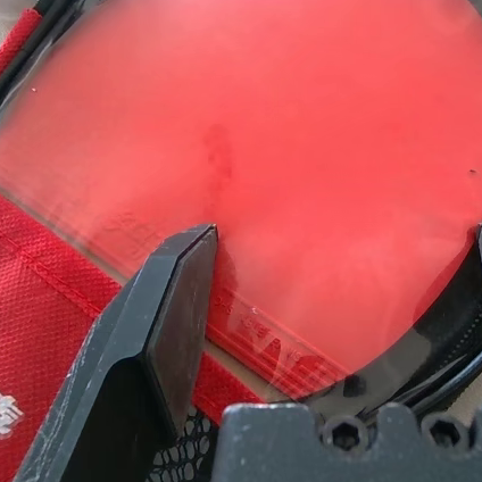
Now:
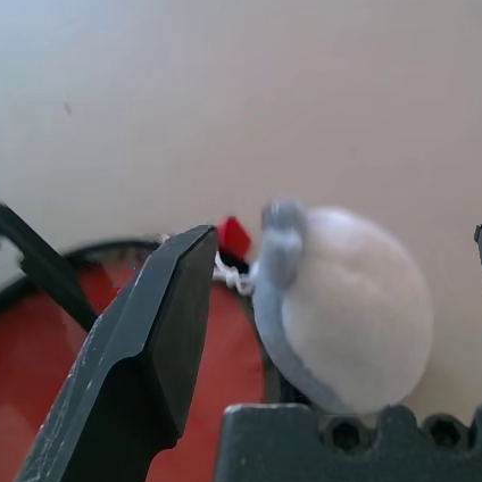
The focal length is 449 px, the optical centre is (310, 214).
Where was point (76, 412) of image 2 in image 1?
on the gripper
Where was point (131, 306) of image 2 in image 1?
on the gripper
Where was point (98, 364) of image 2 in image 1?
on the gripper
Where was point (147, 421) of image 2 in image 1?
on the gripper
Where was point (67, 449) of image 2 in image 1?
on the gripper
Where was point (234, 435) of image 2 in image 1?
on the gripper
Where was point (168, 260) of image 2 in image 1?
on the gripper
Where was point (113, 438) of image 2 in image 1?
on the gripper
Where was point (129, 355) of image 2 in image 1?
on the gripper
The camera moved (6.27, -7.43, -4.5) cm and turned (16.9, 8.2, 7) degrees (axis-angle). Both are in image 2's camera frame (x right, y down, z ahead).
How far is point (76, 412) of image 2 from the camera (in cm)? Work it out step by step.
Same point in image 1: it moves with the camera, so can't triangulate
Depth ≈ 6.6 cm
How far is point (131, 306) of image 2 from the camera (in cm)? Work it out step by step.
Same point in image 1: it moves with the camera, so can't triangulate
Depth ≈ 8.5 cm
